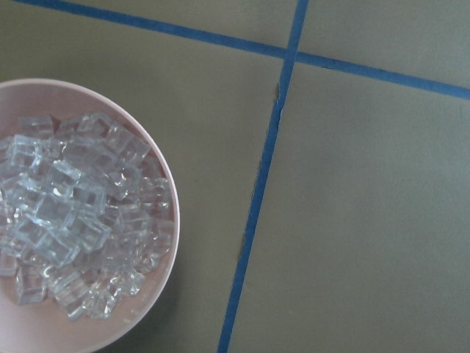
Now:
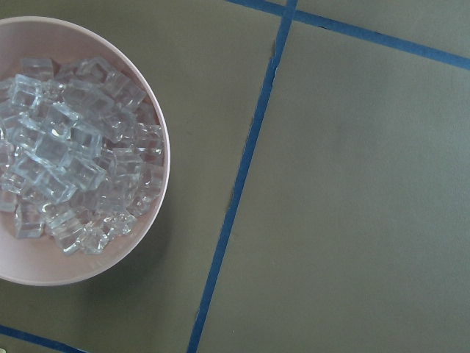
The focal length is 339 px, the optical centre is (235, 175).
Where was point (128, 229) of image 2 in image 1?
[137, 289]
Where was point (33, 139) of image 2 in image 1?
[33, 200]
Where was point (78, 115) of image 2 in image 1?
[80, 173]
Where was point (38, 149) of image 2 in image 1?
[39, 210]
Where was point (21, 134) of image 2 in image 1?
[21, 196]
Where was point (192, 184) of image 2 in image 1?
[201, 233]
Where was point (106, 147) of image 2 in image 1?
[110, 203]
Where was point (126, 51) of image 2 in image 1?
[127, 100]
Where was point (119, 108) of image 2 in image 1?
[123, 163]
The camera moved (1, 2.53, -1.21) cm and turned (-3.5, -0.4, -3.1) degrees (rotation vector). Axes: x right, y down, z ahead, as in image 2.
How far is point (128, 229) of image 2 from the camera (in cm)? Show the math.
In image 1: (137, 289)
Lens distortion: small
Without the rotation = (137, 289) rotated by (3.5, 0.4, 3.1) degrees = (136, 261)
Parallax in y = 261 - 229 = 32 px
Pixels from centre = 261 - 175 = 86 px
Depth = (focal length * move down - pixels from centre * move ahead) / parallax = (339 * 2.53 - 86 * (-1.21)) / 32 = (857.67 - (-104.06)) / 32 = 961.73 / 32 = 30.1 cm
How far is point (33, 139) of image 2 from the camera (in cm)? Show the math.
In image 1: (33, 200)
Lens distortion: small
Without the rotation = (33, 200) rotated by (3.5, 0.4, 3.1) degrees = (36, 168)
Parallax in y = 168 - 139 = 29 px
Pixels from centre = 168 - 175 = -7 px
Depth = (focal length * move down - pixels from centre * move ahead) / parallax = (339 * 2.53 - (-7) * (-1.21)) / 29 = (857.67 - 8.47) / 29 = 849.2 / 29 = 29.3 cm
